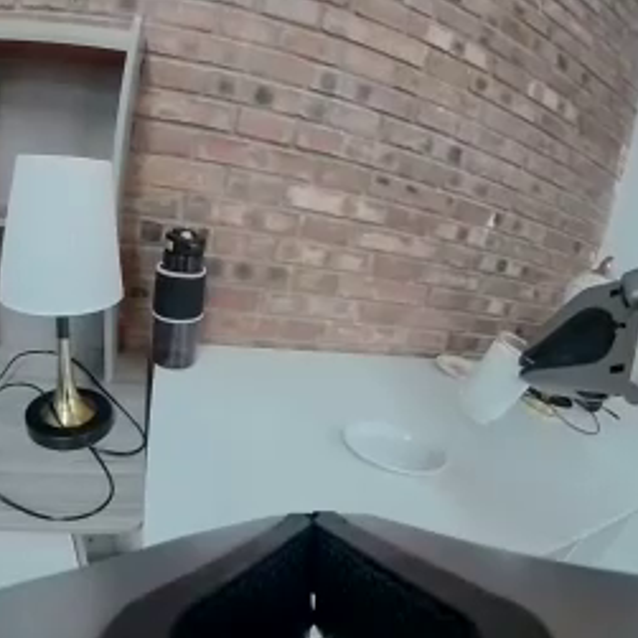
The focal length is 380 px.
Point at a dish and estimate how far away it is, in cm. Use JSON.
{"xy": [397, 446], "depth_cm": 62.4}
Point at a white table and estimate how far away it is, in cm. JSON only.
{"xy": [263, 410], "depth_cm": 64.3}
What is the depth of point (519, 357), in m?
0.323
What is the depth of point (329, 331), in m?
0.907
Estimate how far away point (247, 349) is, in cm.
84.4
